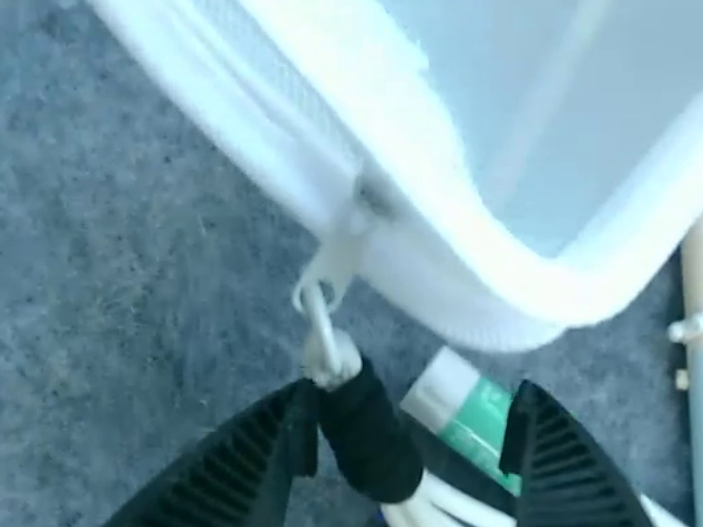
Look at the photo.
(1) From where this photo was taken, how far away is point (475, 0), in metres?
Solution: 0.194
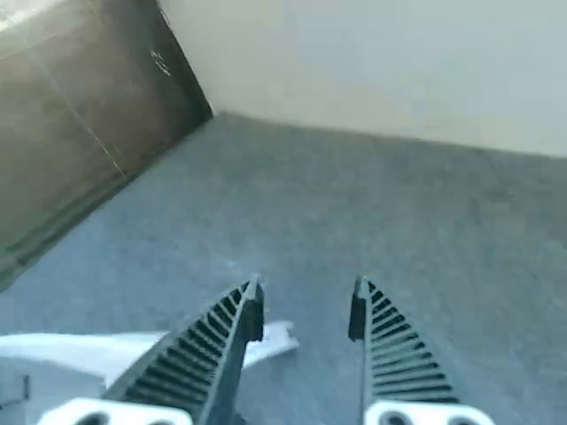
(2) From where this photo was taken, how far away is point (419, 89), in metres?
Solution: 0.432
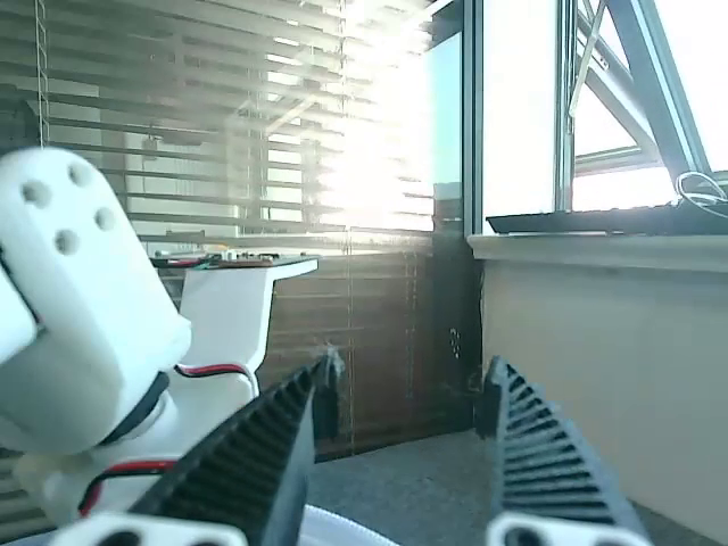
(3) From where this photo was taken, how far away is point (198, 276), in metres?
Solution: 0.171
